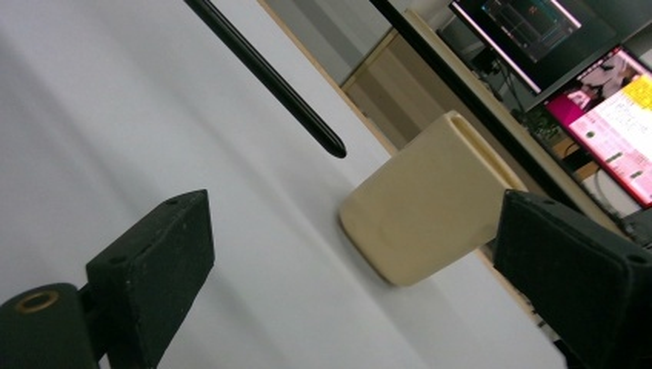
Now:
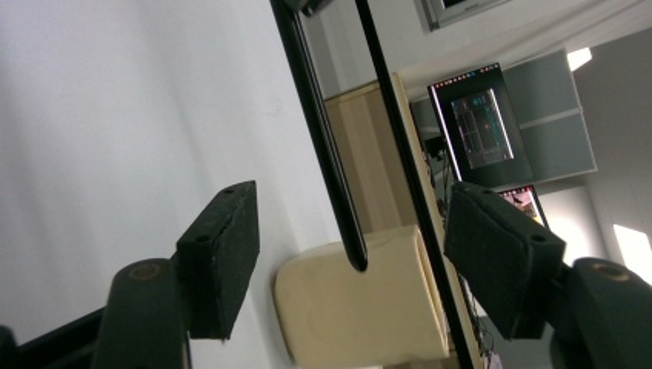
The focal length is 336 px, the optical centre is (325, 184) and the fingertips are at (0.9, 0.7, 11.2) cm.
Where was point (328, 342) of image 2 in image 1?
[407, 247]
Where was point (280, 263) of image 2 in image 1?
[340, 201]
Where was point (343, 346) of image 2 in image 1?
[423, 245]
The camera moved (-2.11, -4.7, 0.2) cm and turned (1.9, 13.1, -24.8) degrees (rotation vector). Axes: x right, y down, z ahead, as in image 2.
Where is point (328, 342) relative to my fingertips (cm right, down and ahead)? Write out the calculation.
In image 1: (407, 247)
Lens distortion: small
With the camera's turn undone = (407, 247) rotated by (-1.9, -13.1, 24.8) degrees = (296, 269)
Shift in y = 269 - 342 = -73 px
Pixels from centre = 269 - 184 = 85 px
Depth = (focal length × move down - pixels from centre × move ahead) / shift = (336 × (-4.7) - 85 × 0.2) / (-73) = (-1579.2 - 17) / (-73) = -1596.2 / (-73) = 21.9 cm
Right of the camera = (x - centre x) × depth / focal length = (328 - 325) × 21.9 / 336 = 0.2 cm
Down from the camera = (y - centre y) × depth / focal length = (342 - 184) × 21.9 / 336 = 10.3 cm
Offset = (right, down, depth) - fingertips = (0.2, 10.3, 21.9) - (0.9, 0.7, 11.2) = (-0.7, 9.6, 10.7) cm
Would the fingertips close on that exact spot? no
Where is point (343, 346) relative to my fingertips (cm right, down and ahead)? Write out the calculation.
In image 1: (423, 245)
Lens distortion: small
With the camera's turn undone = (423, 245) rotated by (-1.9, -13.1, 24.8) degrees = (311, 273)
Shift in y = 273 - 346 = -73 px
Pixels from centre = 273 - 184 = 89 px
Depth = (focal length × move down - pixels from centre × move ahead) / shift = (336 × (-4.7) - 89 × 0.2) / (-73) = (-1579.2 - 17.8) / (-73) = -1597 / (-73) = 21.9 cm
Right of the camera = (x - centre x) × depth / focal length = (343 - 325) × 21.9 / 336 = 1.2 cm
Down from the camera = (y - centre y) × depth / focal length = (346 - 184) × 21.9 / 336 = 10.6 cm
Offset = (right, down, depth) - fingertips = (1.2, 10.6, 21.9) - (0.9, 0.7, 11.2) = (0.3, 9.9, 10.7) cm
Would the fingertips close on that exact spot? no
